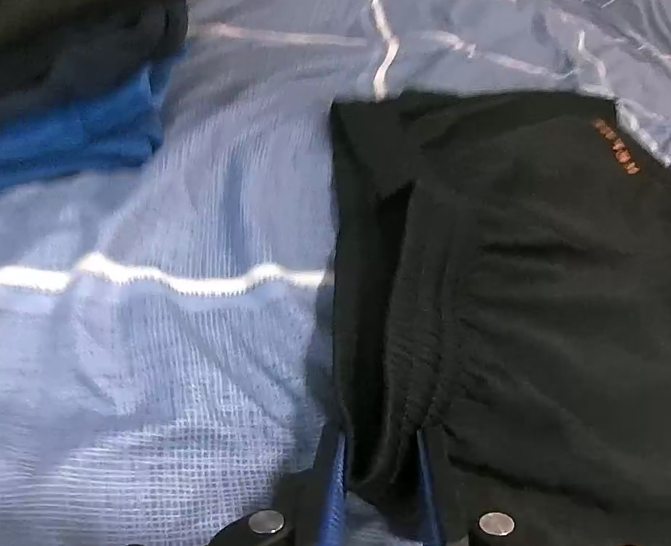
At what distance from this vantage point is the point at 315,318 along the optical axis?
0.551ft

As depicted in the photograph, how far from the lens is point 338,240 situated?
18.5 centimetres

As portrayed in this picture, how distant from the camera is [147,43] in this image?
186 millimetres

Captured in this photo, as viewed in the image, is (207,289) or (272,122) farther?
(272,122)

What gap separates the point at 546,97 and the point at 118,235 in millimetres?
363

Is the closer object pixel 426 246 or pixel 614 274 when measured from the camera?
pixel 426 246

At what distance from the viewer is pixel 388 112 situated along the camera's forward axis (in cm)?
26.6

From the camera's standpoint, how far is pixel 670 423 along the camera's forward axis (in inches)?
5.66

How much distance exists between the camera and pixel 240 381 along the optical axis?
0.473ft

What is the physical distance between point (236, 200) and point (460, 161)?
12.7 cm

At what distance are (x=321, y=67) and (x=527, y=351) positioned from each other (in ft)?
0.85

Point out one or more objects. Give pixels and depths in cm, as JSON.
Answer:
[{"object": "gathered waistband", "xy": [422, 340], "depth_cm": 14.9}, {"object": "blue bed cover", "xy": [57, 383], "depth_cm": 12.8}, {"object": "small orange logo", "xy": [618, 150], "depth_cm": 33.6}]

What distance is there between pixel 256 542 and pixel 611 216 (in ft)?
0.89

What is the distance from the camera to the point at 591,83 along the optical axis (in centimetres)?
44.7

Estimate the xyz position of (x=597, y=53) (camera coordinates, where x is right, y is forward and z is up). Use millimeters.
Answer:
(370, 522, 338)

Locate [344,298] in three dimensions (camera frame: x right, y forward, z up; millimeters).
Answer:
(3, 162, -9)

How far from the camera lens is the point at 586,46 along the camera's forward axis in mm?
522

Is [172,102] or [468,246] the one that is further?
[172,102]
